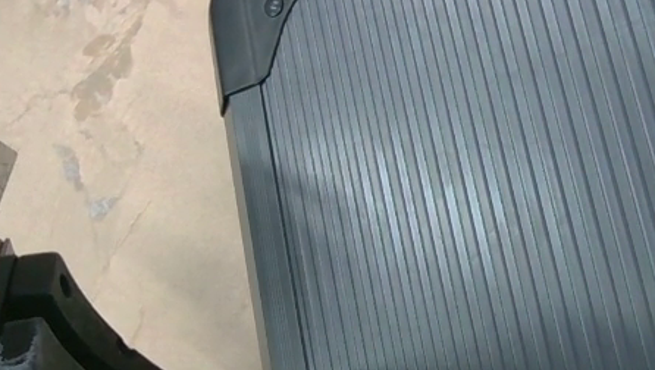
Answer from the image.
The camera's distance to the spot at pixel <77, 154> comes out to 38.5 centimetres.
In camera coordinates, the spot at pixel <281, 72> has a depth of 17.3 centimetres.
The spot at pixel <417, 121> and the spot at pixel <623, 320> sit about 6.1 centimetres from each other.
